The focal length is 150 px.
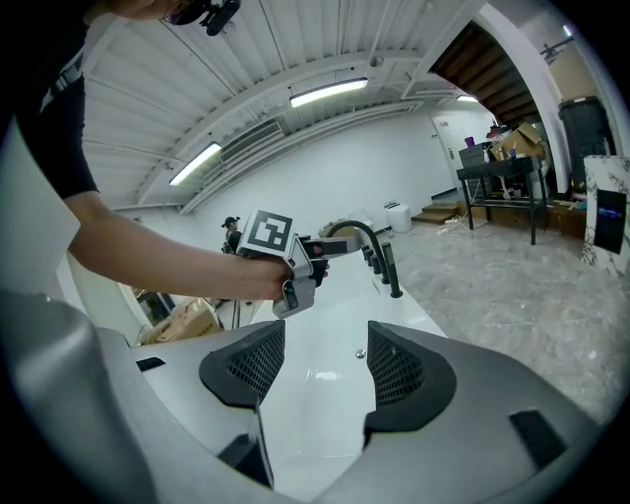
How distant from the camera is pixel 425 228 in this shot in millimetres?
2397

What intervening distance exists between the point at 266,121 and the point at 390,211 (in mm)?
2877

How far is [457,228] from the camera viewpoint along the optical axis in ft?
5.958

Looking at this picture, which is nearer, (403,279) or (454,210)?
(403,279)

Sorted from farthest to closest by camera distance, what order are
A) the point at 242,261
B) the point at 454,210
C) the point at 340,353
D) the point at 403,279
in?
1. the point at 454,210
2. the point at 403,279
3. the point at 340,353
4. the point at 242,261

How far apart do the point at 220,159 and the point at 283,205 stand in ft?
5.333

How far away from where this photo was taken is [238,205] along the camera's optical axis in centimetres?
325.6

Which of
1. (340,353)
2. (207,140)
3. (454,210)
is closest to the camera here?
(340,353)

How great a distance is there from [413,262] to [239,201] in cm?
372.1

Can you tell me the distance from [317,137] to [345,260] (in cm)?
291.3

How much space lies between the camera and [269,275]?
0.196 m

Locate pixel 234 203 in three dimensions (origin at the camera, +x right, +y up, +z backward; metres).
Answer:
(-2.113, 1.134, -3.243)

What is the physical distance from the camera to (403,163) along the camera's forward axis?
2.897 meters

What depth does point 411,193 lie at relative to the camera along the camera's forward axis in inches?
120.47

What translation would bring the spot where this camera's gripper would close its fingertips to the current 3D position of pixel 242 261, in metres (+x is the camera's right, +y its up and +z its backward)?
(-0.100, 0.037, -0.080)

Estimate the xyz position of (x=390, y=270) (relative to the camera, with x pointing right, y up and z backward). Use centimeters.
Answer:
(22.3, -6.6, -45.6)

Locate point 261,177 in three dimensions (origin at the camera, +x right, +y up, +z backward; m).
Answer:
(-1.377, 1.651, -3.078)

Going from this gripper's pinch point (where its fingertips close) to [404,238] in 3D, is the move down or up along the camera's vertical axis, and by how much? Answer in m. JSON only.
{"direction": "up", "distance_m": 0.249}

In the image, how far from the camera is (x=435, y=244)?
5.751 feet

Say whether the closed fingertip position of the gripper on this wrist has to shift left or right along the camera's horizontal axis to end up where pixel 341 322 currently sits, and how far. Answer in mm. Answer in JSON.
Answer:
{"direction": "right", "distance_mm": 157}

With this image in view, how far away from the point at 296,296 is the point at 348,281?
1084 millimetres

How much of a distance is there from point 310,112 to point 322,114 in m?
0.333

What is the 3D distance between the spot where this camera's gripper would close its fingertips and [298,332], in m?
1.105

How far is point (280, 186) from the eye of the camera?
312.3 cm

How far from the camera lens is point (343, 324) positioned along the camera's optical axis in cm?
104.8

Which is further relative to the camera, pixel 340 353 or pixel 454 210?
pixel 454 210

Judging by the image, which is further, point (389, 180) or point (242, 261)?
point (389, 180)
